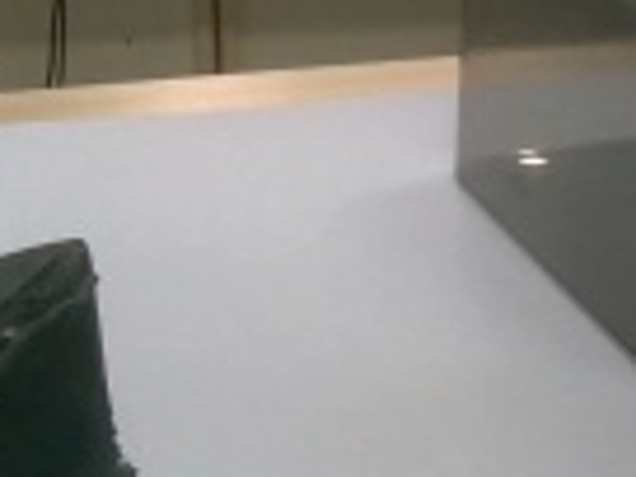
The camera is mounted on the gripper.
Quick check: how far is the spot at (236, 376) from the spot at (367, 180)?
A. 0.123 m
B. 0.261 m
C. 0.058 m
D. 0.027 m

A

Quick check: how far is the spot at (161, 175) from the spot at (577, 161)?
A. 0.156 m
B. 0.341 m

A

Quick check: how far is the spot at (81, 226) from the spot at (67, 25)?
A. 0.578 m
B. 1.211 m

B

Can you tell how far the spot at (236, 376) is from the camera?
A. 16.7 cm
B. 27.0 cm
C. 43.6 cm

B

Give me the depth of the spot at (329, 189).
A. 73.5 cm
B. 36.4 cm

B

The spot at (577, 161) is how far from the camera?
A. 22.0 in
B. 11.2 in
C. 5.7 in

B

